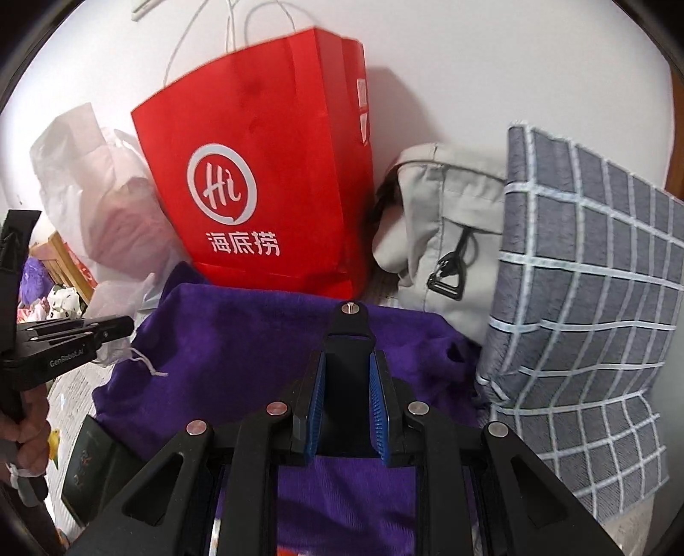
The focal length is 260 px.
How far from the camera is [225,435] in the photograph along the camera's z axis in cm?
6.4

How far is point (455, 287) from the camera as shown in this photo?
0.211 m

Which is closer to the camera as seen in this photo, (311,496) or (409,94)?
(311,496)

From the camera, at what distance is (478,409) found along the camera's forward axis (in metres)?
0.168

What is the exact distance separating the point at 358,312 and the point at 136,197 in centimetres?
35.9

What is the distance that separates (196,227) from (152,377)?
18.5 cm

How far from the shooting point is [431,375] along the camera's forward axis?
0.614ft

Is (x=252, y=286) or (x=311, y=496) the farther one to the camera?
(x=252, y=286)

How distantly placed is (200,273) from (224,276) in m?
0.052

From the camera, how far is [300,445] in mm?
63

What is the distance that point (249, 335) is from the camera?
0.275 meters

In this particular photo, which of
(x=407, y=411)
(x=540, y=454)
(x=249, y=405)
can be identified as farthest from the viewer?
(x=249, y=405)

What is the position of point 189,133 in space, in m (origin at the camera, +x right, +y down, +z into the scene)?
(-0.143, -0.142, 0.174)

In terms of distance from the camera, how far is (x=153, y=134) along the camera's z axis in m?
0.178

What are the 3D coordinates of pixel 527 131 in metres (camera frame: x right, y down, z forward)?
(0.109, -0.097, 0.109)

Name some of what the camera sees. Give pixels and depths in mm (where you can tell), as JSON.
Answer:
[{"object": "grey checked pillow", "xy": [590, 299]}, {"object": "red paper bag", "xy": [265, 171], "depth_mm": 191}, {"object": "grey backpack", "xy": [449, 222], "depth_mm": 199}]

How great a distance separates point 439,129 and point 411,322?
0.695 ft

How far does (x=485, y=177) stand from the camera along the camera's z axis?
0.164m
